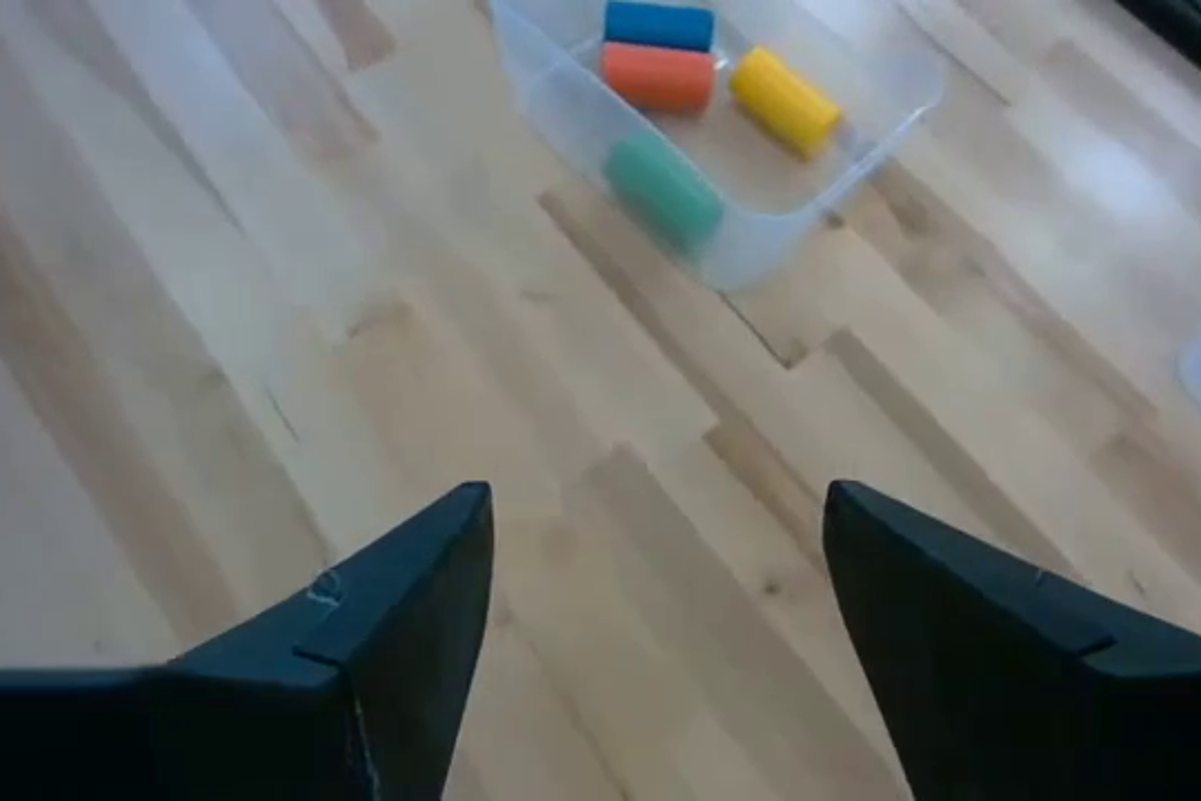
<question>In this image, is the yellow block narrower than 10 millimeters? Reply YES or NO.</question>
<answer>NO.</answer>
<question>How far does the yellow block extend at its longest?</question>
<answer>Approx. 62 millimeters.</answer>
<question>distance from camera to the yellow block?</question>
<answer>Approx. 389 millimeters.</answer>
